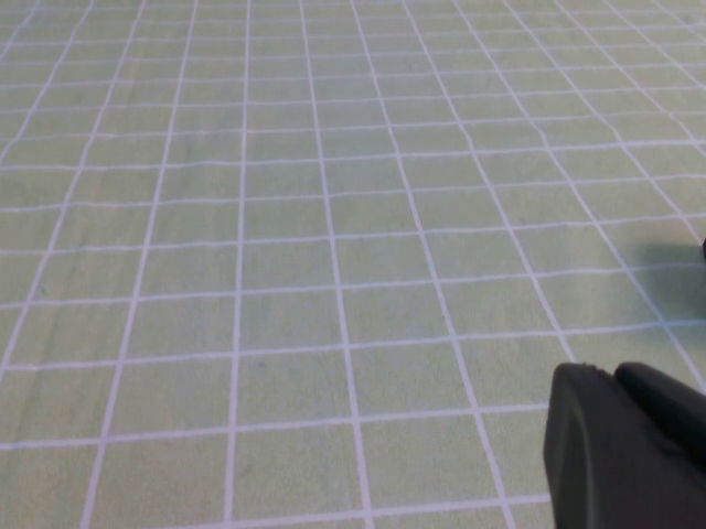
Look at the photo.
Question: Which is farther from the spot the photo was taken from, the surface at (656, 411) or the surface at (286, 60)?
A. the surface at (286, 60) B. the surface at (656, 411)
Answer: A. the surface at (286, 60)

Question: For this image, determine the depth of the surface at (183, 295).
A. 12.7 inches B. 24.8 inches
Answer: A. 12.7 inches

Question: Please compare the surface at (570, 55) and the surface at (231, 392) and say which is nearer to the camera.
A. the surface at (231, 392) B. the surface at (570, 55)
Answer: A. the surface at (231, 392)

